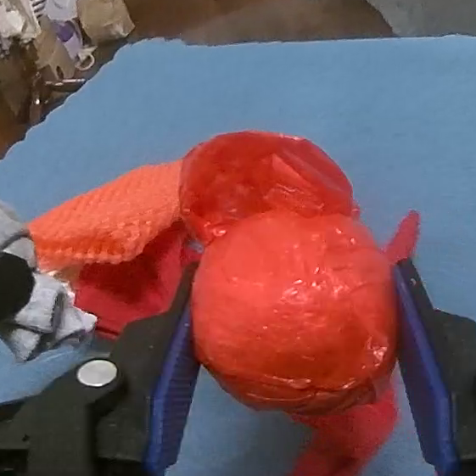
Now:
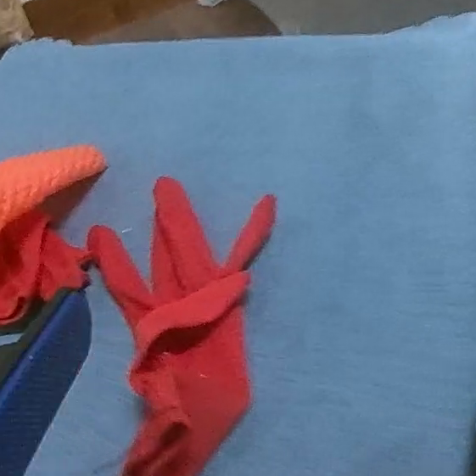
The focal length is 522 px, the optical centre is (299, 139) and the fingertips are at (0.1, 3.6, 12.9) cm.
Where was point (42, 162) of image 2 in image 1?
[174, 177]
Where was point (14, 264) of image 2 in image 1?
[153, 281]
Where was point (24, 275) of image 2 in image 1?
[163, 292]
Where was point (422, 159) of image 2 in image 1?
out of view
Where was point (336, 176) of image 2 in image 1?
[474, 190]
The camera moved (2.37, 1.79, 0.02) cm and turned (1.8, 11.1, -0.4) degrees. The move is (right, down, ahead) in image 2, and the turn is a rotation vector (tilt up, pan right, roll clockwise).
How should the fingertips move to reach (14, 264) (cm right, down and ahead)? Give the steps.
Match in image 1: (153, 281)
Lens distortion: too large to triangulate
Depth ≈ 24.7 cm
Right of the camera ≈ -15.5 cm
Down from the camera ≈ 6.8 cm
Offset = (right, down, depth) - fingertips = (-15.5, 6.8, 24.7) - (0.1, 3.6, 12.9) = (-15.6, 3.2, 11.8) cm
Would closing now pinch that exact spot? no
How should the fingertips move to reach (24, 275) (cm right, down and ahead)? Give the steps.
Match in image 1: (163, 292)
Lens distortion: too large to triangulate
Depth ≈ 24.2 cm
Right of the camera ≈ -14.6 cm
Down from the camera ≈ 7.2 cm
Offset = (right, down, depth) - fingertips = (-14.6, 7.2, 24.2) - (0.1, 3.6, 12.9) = (-14.7, 3.6, 11.3) cm
Would closing now pinch that exact spot? no
